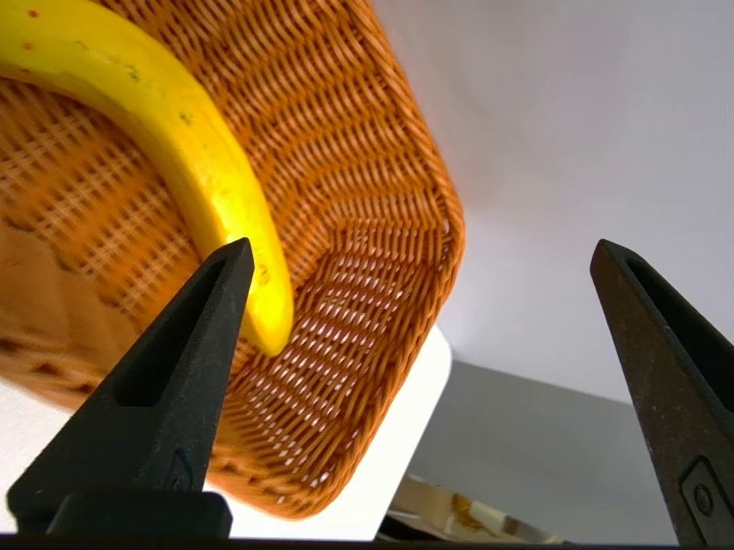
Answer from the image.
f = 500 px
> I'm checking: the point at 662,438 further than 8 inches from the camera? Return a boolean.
false
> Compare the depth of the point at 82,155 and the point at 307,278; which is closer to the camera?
The point at 82,155.
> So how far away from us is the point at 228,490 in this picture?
The point at 228,490 sits about 7.6 inches away.
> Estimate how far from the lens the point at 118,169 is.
8.8 inches from the camera.
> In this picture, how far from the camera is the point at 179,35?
Roughly 9.2 inches.
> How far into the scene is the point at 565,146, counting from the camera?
Roughly 10.2 inches from the viewpoint.
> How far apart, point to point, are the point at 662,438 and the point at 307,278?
I'd say 9.7 inches.
